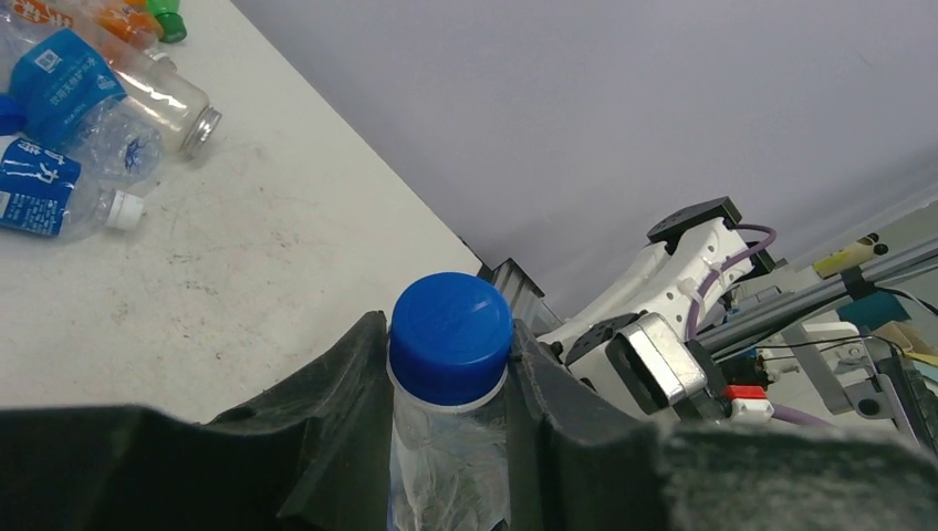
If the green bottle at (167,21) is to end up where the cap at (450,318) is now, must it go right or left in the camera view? right
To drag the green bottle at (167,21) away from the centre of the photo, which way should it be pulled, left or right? left
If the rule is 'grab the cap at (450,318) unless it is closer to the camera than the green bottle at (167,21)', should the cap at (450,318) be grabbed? no
